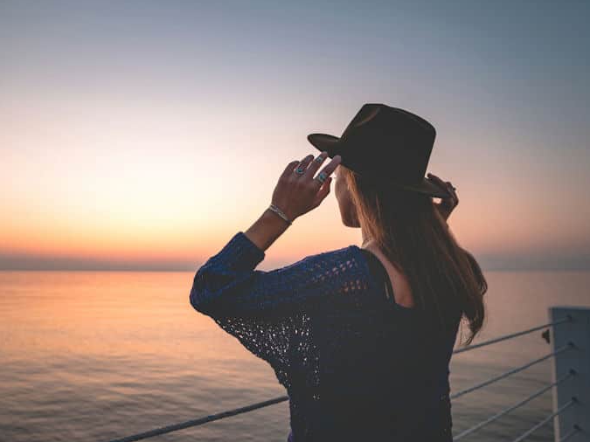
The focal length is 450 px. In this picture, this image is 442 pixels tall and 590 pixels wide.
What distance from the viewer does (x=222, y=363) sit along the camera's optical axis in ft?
103

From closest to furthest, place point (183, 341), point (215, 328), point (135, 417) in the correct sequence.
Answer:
1. point (135, 417)
2. point (183, 341)
3. point (215, 328)

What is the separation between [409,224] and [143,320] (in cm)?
6147

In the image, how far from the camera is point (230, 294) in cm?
102

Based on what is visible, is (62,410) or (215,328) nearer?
(62,410)

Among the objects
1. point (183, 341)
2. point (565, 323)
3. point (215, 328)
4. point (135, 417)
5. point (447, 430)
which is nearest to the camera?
point (447, 430)

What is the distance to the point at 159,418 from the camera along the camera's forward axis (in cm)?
1795

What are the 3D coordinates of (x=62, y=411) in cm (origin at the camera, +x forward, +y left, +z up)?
(1823, 998, -823)

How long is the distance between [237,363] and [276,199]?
3249 centimetres

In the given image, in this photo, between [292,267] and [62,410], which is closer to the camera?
[292,267]

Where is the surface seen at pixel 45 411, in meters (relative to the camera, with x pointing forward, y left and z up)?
(18.20, 10.76, -8.25)

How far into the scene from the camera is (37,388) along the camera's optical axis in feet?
72.3

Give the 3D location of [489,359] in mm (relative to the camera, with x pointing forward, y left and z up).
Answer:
(33353, -13438, -9720)

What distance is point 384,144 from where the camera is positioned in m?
1.25

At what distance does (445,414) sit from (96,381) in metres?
27.5

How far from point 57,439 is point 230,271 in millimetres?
18061

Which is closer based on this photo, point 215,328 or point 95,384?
point 95,384

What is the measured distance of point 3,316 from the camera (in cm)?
5646

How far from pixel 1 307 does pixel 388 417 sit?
279 ft

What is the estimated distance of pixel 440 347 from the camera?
1164 millimetres

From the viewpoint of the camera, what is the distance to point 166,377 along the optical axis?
25.9m

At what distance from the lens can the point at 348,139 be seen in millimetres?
1272

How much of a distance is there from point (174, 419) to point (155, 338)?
25650mm
